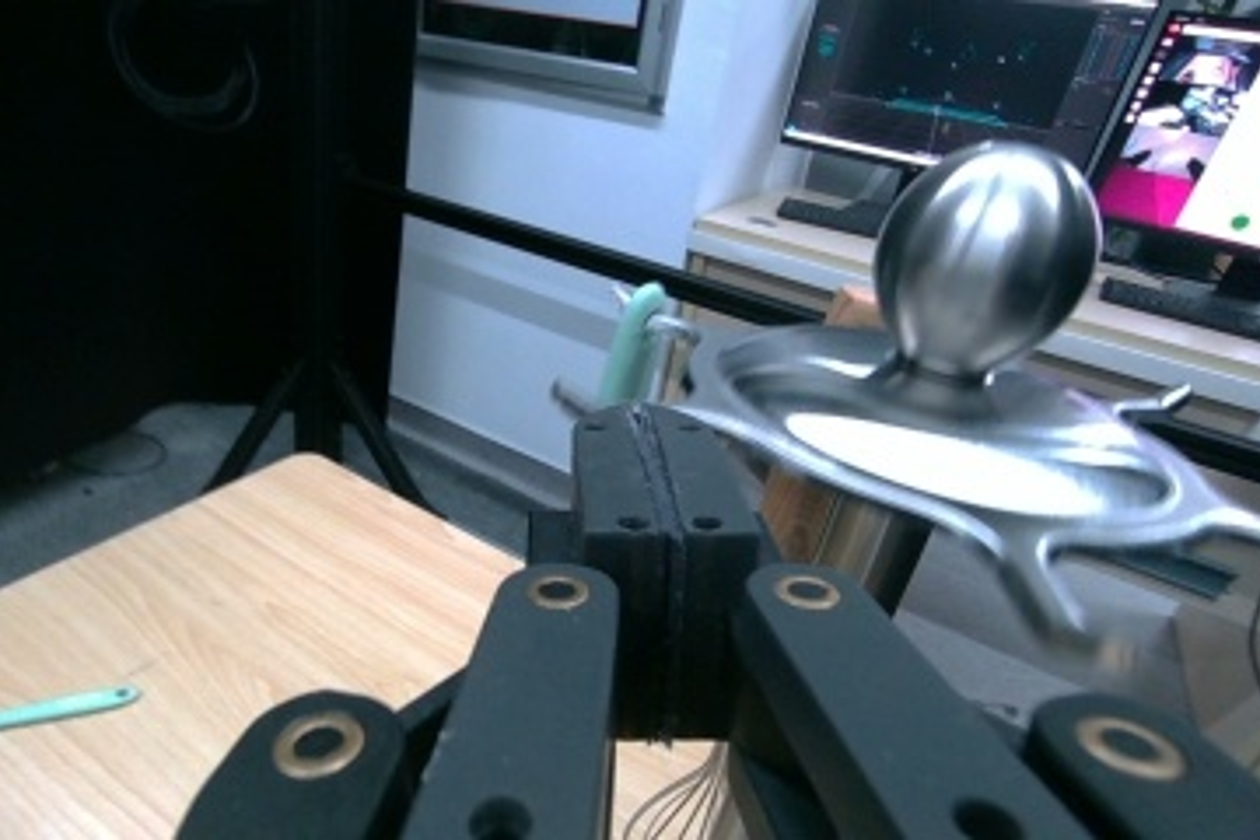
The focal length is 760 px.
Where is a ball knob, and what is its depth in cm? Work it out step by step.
Position in the image: (988, 236)
Opposite edges: (910, 188), (1051, 329)
Apparent size = √((1051 − 910)² + (329 − 188)²) = 199 px
True size ≈ 3.1 cm
Distance = focal length × true size / apparent size = 760 × 3.1 / 199 = 11.8 cm
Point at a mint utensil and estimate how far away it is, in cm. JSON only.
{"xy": [92, 701], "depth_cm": 49.8}
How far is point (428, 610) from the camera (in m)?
0.623
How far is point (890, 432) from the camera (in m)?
0.117
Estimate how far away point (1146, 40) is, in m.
1.272
